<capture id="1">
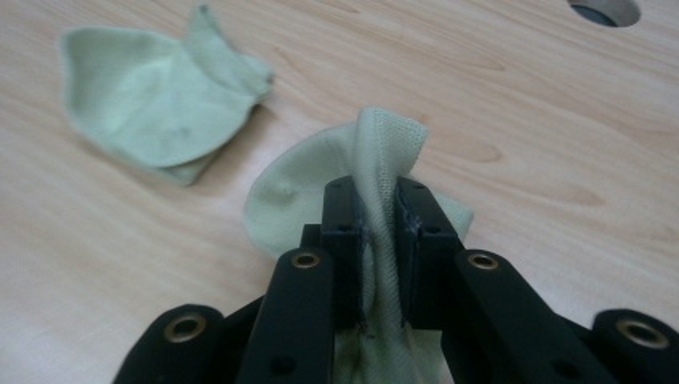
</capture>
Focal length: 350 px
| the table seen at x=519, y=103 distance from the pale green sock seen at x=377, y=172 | 0.138 m. |
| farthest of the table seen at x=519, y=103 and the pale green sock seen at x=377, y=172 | The table. |
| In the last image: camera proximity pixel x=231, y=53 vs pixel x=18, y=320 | Pixel x=18, y=320. |
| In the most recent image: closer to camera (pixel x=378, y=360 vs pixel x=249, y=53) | Pixel x=378, y=360. |
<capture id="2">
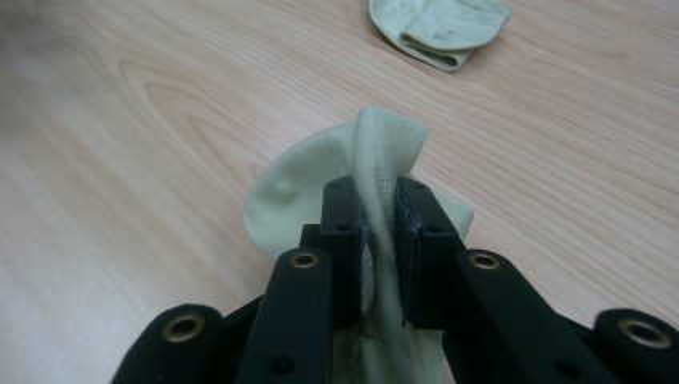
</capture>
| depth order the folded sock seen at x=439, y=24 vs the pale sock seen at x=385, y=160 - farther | The folded sock. |
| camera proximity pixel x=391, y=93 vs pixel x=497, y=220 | Pixel x=497, y=220. |
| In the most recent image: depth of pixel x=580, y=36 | 0.241 m. |
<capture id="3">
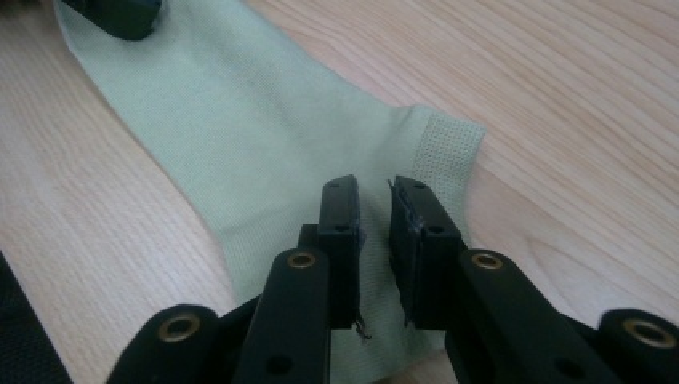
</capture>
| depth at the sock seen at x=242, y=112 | 0.115 m. |
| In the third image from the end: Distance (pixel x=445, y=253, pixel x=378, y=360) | 0.030 m. |
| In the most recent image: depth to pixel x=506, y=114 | 0.130 m. |
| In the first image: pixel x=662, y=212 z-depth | 0.168 m. |
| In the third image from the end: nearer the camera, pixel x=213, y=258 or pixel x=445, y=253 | Pixel x=445, y=253. |
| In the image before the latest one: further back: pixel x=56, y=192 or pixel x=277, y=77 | Pixel x=277, y=77. |
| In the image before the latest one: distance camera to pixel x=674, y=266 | 0.152 m. |
